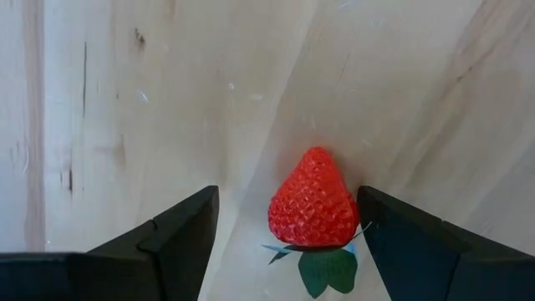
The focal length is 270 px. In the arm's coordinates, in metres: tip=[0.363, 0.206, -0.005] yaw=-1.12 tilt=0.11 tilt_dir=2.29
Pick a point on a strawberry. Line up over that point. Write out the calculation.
Strawberry: pixel (312, 201)
Where the gripper would land: (294, 200)
Gap right in the image ≈ 0.006 m
Gap up in the image ≈ 0.012 m
Image right, in the arm's axes = (cos(yaw), sin(yaw)) = (cos(-1.12), sin(-1.12)) = (0.436, -0.900)
Image up, in the arm's axes = (-sin(yaw), cos(yaw)) = (0.900, 0.436)
Move = gap right · image right + gap up · image up = 0.006 · (0.436, -0.900) + 0.012 · (0.900, 0.436) = (0.013, 0.000) m
Goal = tip + move = (0.363, 0.206) + (0.013, 0.000) = (0.376, 0.206) m
Length of the move = √(0.013² + 0.000²) = 0.013 m
Already lined up (within 0.02 m)? 0.013 < 0.02, so yes
